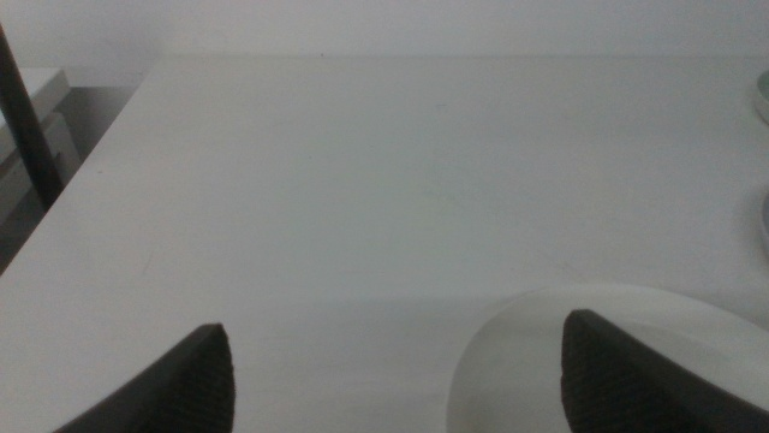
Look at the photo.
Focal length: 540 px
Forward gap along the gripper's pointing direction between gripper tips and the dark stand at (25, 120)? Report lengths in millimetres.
275 millimetres
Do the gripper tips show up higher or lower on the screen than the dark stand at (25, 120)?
Lower
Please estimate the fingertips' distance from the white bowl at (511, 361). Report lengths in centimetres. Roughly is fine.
18 centimetres
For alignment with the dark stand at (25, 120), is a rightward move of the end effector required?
Nope
